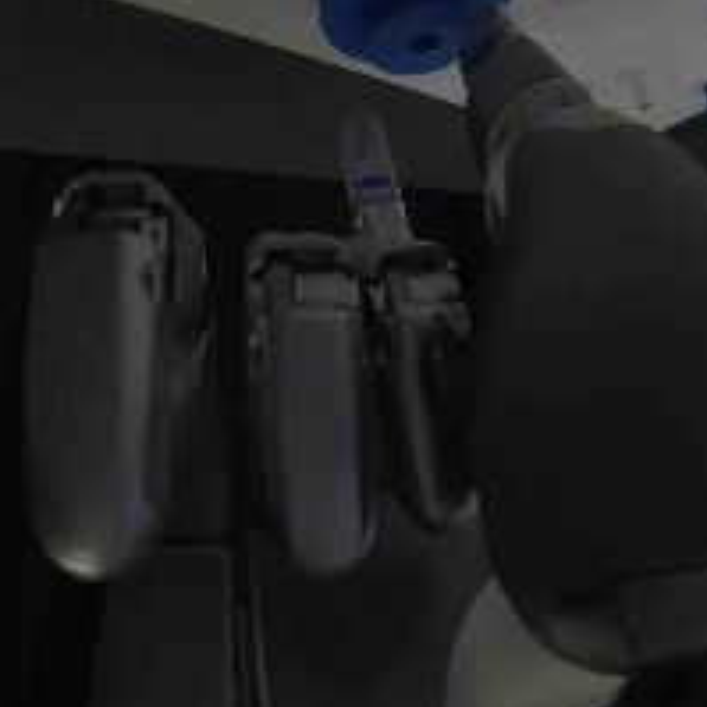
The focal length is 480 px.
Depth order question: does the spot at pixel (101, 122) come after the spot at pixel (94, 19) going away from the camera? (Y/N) Y
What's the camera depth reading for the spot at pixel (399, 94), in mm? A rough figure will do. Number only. 211
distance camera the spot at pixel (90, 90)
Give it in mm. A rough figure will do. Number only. 175
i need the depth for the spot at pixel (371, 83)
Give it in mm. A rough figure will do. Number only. 200
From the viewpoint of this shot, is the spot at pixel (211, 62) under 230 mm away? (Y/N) Y
